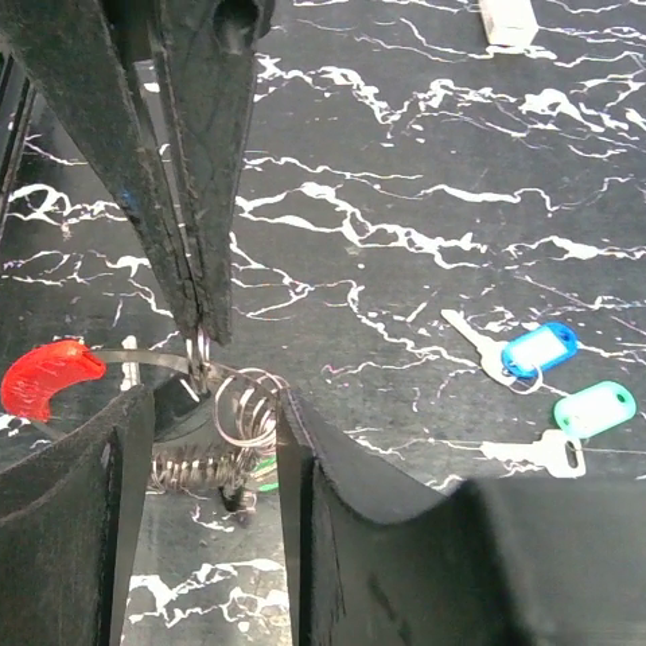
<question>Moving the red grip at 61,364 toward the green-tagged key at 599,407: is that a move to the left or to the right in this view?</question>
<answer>right</answer>
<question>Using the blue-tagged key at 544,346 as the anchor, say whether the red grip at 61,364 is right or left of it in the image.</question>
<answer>left</answer>
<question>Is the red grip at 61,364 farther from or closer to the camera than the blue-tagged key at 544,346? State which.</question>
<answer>closer</answer>
